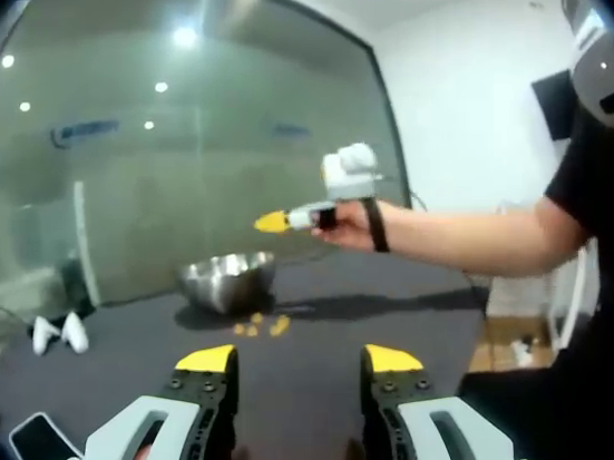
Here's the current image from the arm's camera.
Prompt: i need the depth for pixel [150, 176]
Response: approx. 581 millimeters

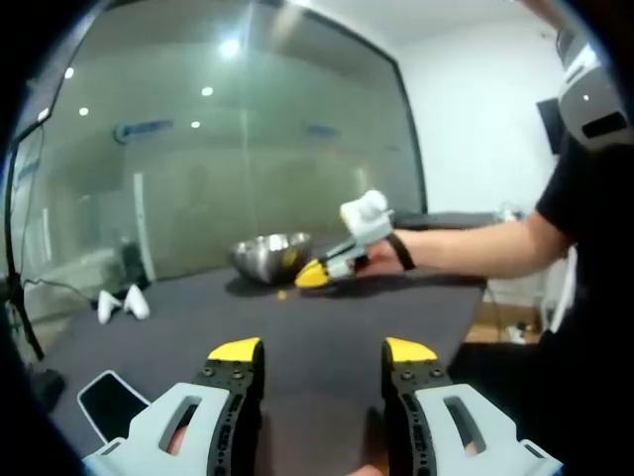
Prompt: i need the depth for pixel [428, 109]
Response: approx. 1357 millimeters

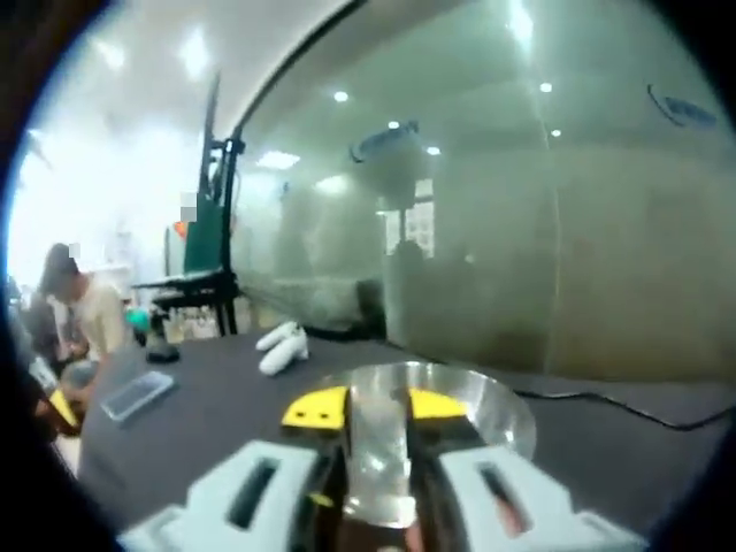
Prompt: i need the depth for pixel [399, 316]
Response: approx. 597 millimeters

